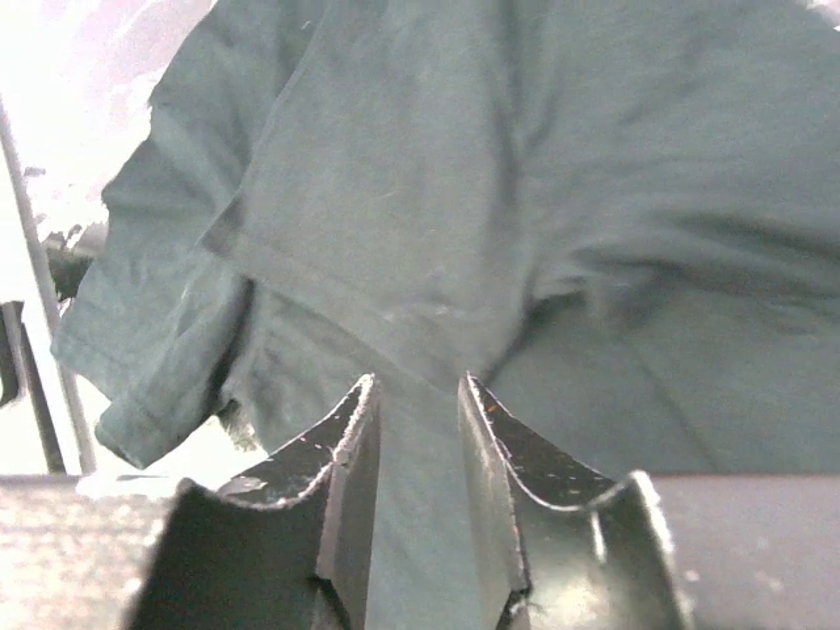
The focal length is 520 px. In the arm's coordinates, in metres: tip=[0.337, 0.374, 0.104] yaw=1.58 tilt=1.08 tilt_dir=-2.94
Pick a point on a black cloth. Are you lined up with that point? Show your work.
Black cloth: at (572, 202)
Where the gripper would land if lowered vertically: (489, 395)
Error right in the image ~ 0.042 m
Error up in the image ~ 0.086 m
Image right, in the arm's axes = (cos(yaw), sin(yaw)) = (cos(1.58), sin(1.58)) = (-0.009, 1.000)
Image up, in the arm's axes = (-sin(yaw), cos(yaw)) = (-1.000, -0.009)
Move = error right * image right + error up * image up = 0.042 * (-0.009, 1.000) + 0.086 * (-1.000, -0.009) = (-0.086, 0.041) m
New position = tip + move = (0.337, 0.374) + (-0.086, 0.041) = (0.251, 0.415) m
Distance to move = sqrt((-0.086)**2 + 0.041**2) = 0.095 m
Lined up (within 0.02 m)? 0.095 >= 0.02, so no
